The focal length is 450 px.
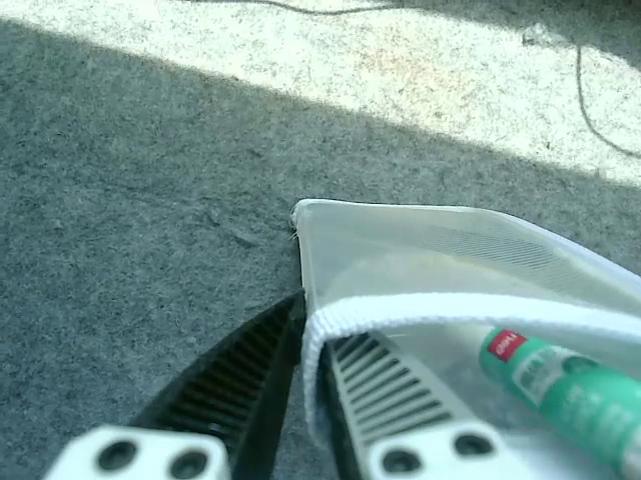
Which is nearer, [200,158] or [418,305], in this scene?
[418,305]

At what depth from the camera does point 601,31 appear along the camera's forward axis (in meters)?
0.326

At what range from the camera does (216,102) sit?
310 millimetres

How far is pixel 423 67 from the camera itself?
31.8 cm

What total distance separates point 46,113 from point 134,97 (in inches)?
2.35

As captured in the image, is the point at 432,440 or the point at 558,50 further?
the point at 558,50

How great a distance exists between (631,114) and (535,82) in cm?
7.2

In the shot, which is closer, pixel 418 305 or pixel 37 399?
pixel 418 305

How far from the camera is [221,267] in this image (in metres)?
0.296

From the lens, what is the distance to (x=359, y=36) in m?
0.319

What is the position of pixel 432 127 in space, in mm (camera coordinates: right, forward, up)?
(78, 313, 77)

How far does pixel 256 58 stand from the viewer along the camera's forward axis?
1.034 feet

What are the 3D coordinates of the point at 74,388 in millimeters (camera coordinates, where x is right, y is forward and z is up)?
(-153, 285, -94)

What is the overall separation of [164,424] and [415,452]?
0.044 m

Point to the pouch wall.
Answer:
(431, 249)

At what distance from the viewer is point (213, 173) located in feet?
0.997

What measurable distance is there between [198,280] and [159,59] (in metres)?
0.155

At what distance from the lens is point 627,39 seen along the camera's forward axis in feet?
1.068
